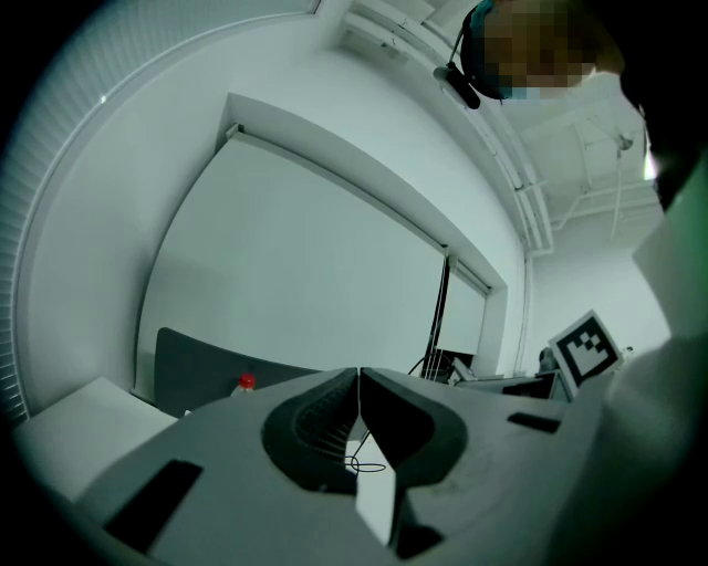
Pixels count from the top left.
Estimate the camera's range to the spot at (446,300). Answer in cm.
approx. 102.7cm
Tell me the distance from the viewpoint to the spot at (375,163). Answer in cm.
approx. 58.9cm
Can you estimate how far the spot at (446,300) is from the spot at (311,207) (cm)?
approx. 97.5cm
